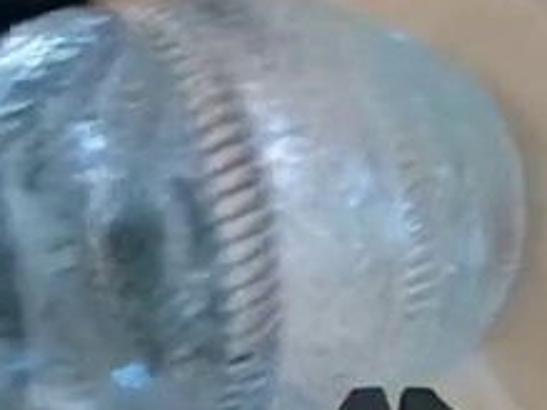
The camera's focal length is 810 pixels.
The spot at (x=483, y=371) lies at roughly 14 centimeters from the camera.
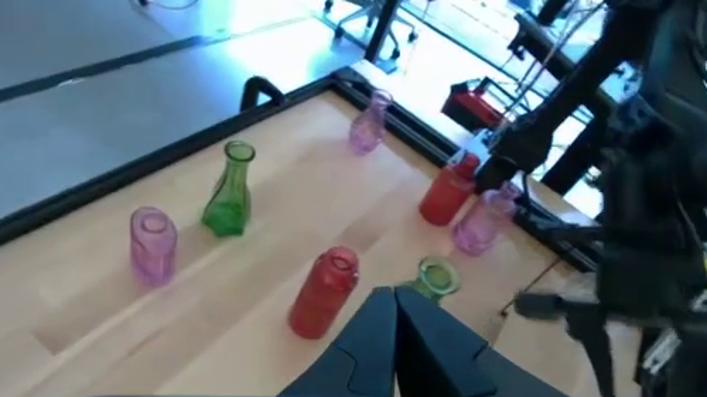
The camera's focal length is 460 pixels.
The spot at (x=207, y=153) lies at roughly 69 centimeters from the camera.
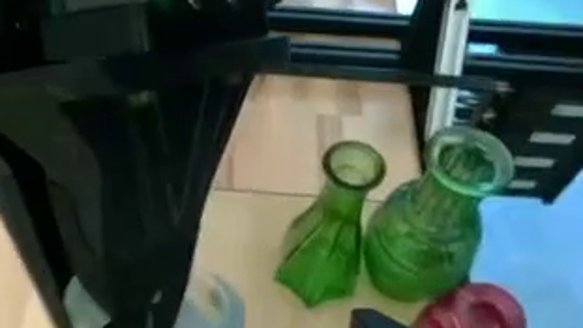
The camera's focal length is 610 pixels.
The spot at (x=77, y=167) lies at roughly 12 centimeters from the camera.
